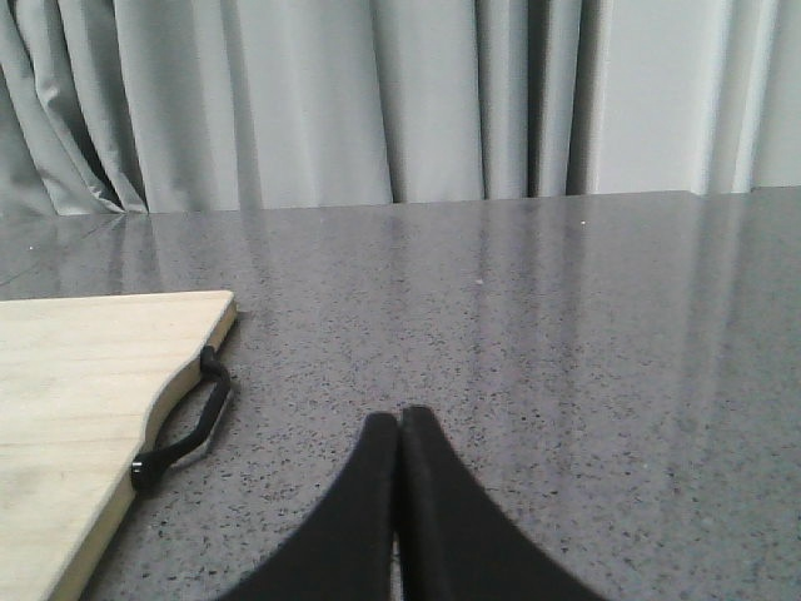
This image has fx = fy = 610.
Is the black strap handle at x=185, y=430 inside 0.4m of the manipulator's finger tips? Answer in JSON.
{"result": true}
